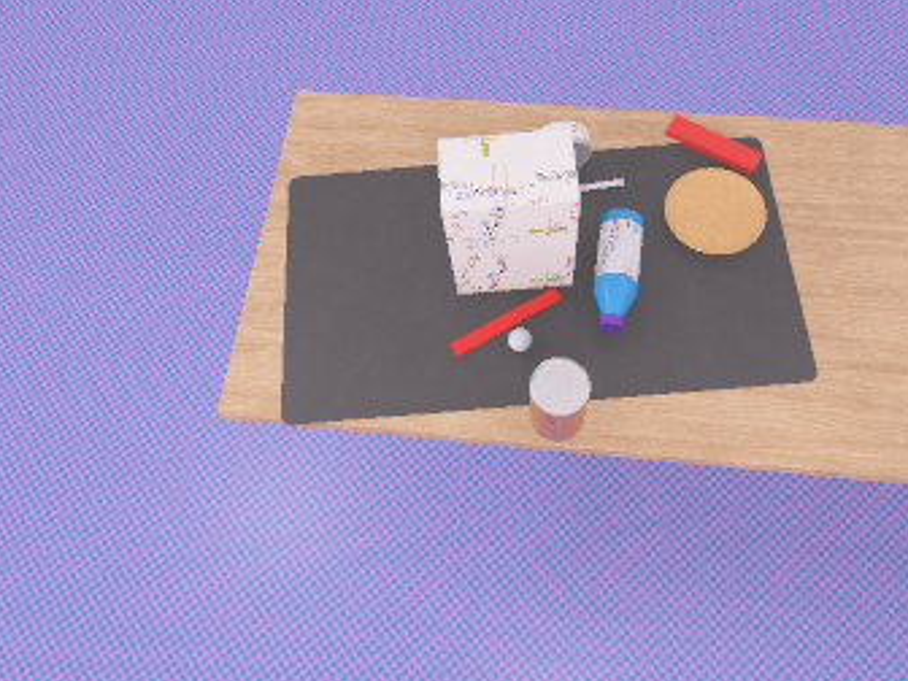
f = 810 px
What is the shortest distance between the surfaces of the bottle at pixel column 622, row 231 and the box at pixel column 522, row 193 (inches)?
1.1 in
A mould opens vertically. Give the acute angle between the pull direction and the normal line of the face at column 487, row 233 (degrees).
90 deg
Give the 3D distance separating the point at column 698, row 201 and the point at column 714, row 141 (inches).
3.7 in
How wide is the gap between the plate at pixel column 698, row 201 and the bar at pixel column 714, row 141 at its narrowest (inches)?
0.5 in
